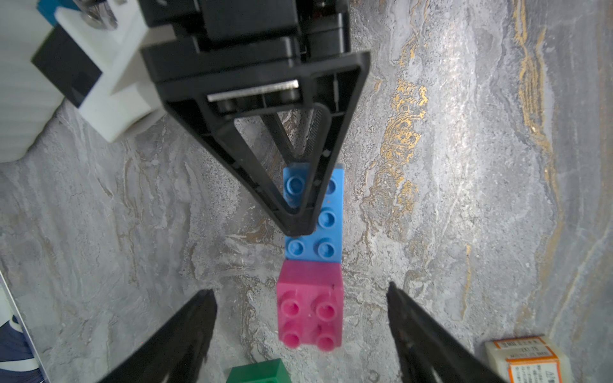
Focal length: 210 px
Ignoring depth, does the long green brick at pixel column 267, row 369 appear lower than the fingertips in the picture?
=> Yes.
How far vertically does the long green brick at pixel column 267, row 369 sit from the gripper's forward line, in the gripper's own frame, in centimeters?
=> Roughly 18.0 cm down.
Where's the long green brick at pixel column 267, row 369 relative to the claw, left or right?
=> I'd say left.
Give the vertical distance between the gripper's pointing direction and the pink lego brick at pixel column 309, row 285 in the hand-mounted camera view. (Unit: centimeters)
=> The pink lego brick at pixel column 309, row 285 is 0.4 cm up.
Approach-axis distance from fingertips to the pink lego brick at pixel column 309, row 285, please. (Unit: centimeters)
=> 0.5 cm forward.
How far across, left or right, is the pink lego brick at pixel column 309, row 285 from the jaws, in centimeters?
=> 0.3 cm right or so.
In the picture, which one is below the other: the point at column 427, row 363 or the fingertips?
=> In the picture, the point at column 427, row 363 is below the fingertips.
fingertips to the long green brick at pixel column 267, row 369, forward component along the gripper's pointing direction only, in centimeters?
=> 5.6 cm from the fingertips.
